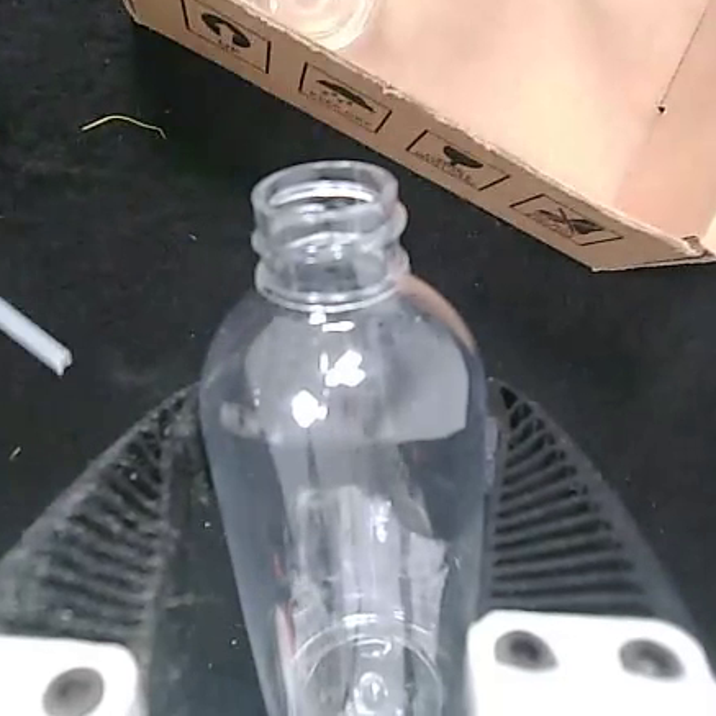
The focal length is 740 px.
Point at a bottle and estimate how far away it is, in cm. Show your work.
Position in the image: (348, 405)
Edges: (203, 439), (485, 439)
Span in the image = 485 - 203 = 282 px
Real span ≈ 4.4 cm
Depth = focal length × real span / span in the image = 740 × 4.4 / 282 = 11.5 cm
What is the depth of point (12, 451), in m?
0.205
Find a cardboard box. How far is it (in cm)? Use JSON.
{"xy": [380, 113], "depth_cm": 18.1}
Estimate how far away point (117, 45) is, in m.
0.210
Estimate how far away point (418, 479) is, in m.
0.110
